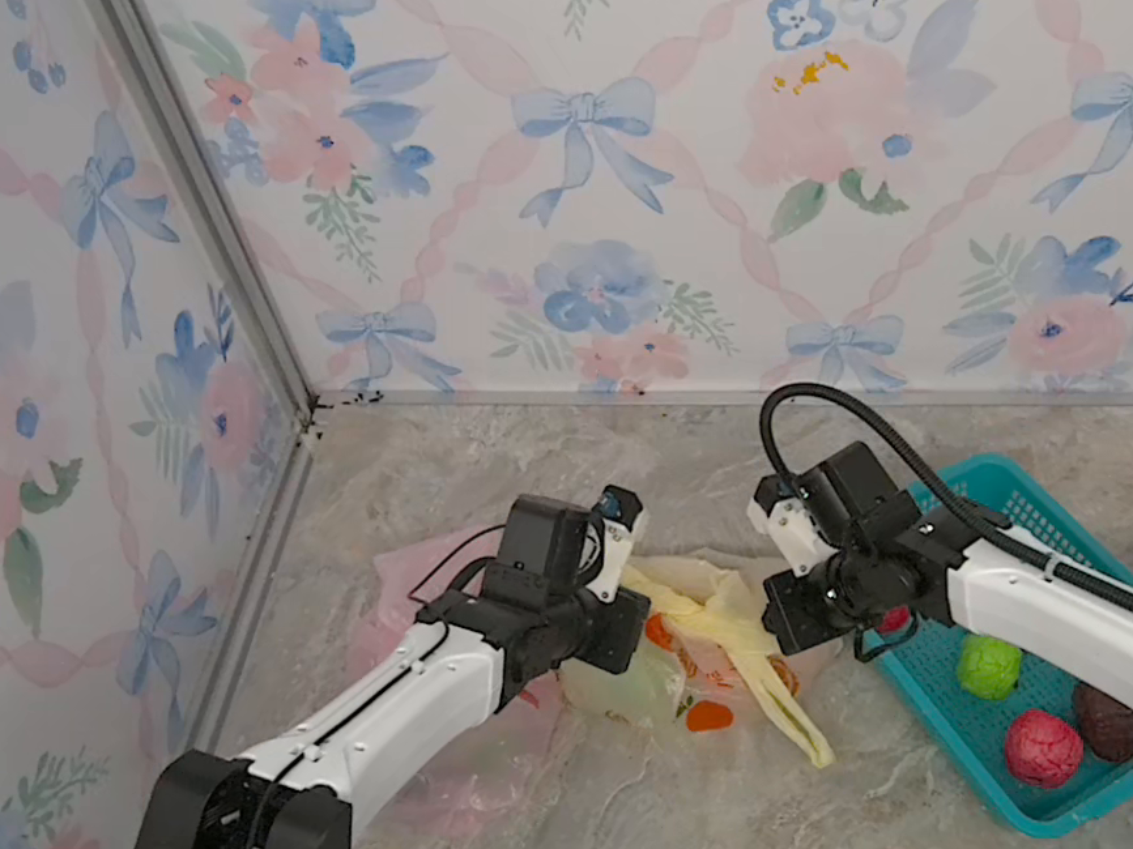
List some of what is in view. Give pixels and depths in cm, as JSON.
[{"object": "pink crinkled toy ball", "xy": [1043, 747], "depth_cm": 87.6}]
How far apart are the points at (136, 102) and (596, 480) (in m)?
0.587
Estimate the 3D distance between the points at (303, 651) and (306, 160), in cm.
51.1
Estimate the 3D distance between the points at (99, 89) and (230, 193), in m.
0.173
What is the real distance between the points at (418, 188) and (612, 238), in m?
0.213
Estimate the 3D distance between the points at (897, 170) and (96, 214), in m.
0.769
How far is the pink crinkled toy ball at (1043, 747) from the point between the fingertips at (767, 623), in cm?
27.0
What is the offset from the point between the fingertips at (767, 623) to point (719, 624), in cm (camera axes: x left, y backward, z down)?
4.5, 1.2, 0.0
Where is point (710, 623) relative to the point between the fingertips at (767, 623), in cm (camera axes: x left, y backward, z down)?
5.3, 1.1, -0.1
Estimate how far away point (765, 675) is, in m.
0.893
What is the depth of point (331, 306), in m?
1.166
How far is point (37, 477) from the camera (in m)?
0.777
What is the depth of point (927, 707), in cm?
85.6
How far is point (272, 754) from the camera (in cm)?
48.7
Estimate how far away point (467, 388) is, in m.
1.274
